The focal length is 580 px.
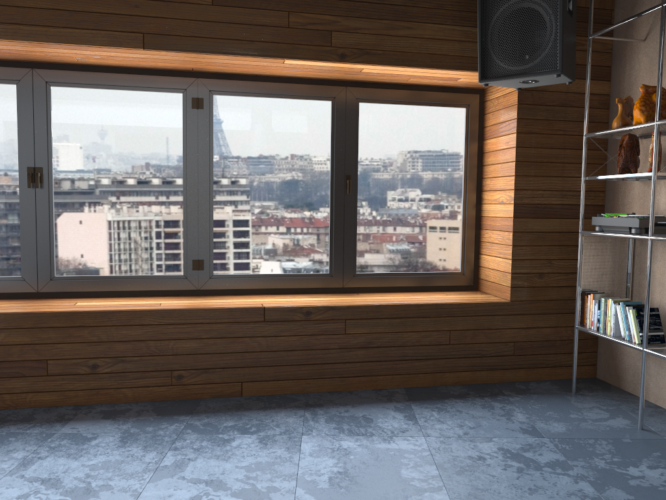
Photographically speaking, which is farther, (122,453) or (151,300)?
(151,300)

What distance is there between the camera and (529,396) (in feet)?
11.4

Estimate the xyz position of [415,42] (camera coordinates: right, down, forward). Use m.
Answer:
(0.49, -1.23, 3.44)

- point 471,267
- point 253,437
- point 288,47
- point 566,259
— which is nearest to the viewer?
point 253,437

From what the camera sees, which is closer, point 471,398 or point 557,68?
point 557,68

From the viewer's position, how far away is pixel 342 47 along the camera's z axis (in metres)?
3.36

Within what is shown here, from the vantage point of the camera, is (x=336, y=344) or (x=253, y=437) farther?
(x=336, y=344)

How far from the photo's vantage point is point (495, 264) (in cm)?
388

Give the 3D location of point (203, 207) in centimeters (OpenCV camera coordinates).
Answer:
(-83, -27, 370)

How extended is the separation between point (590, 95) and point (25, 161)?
355 centimetres

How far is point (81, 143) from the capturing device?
11.6 ft

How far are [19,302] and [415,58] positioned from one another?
2.75 m

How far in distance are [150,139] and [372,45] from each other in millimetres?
1489

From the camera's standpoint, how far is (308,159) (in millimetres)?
3838

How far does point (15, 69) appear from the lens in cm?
342

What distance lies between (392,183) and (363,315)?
996 millimetres

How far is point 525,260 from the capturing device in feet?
12.2

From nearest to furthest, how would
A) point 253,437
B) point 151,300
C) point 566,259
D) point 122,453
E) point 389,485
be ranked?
1. point 389,485
2. point 122,453
3. point 253,437
4. point 151,300
5. point 566,259

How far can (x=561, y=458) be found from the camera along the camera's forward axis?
8.57ft

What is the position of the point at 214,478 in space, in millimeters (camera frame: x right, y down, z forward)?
(-486, 945, 2373)

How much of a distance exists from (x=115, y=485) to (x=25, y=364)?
3.90 ft

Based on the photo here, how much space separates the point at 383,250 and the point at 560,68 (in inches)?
64.1

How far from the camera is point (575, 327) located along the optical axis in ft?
11.5
